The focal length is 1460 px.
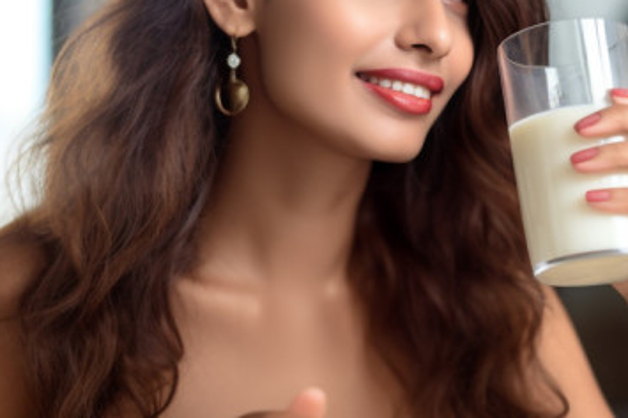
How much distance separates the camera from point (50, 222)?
1412 millimetres

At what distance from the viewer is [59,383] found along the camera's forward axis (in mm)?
1268

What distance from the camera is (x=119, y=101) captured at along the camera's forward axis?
140 cm

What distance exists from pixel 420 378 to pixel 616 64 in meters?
0.53

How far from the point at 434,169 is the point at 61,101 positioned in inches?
15.6

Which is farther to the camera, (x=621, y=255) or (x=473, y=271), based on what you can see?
(x=473, y=271)

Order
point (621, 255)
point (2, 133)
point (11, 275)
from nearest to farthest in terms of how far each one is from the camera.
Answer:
point (621, 255) → point (11, 275) → point (2, 133)

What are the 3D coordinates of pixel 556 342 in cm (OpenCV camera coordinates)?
(25, 14, 148)

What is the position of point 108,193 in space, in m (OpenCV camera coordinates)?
(-0.19, -0.01, 1.37)

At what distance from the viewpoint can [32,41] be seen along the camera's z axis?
14.4ft

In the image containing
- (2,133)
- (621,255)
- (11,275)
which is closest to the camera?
(621,255)

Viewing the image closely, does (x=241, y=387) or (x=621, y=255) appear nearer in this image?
(x=621, y=255)

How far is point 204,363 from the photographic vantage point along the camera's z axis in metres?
1.41

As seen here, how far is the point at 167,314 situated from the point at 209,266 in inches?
3.6

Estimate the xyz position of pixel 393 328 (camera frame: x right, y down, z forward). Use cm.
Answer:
(8, 12, 149)

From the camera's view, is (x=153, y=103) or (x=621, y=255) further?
(x=153, y=103)

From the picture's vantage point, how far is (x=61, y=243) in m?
1.38

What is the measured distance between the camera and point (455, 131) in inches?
58.6

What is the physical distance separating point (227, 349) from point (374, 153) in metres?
0.29

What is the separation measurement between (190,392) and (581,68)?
553 millimetres

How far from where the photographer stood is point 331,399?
57.3 inches

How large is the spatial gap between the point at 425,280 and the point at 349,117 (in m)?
0.31

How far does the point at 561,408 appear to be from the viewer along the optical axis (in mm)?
1427
